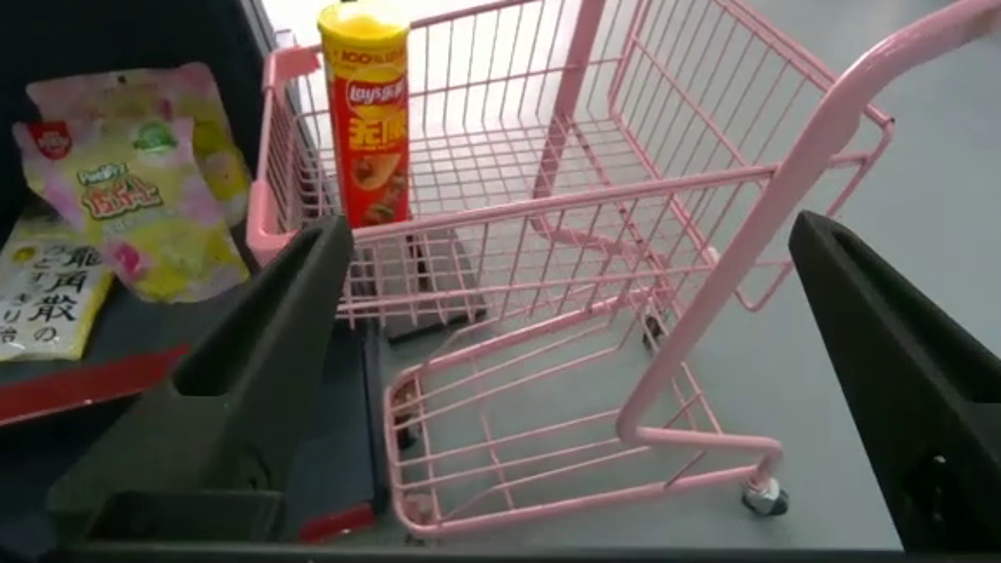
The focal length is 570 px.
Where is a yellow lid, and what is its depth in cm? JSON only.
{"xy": [364, 21], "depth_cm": 43.0}
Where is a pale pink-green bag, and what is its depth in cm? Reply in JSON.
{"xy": [136, 181], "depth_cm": 55.5}
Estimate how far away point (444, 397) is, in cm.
106.6
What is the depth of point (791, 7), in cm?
235.6
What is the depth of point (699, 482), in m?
0.885
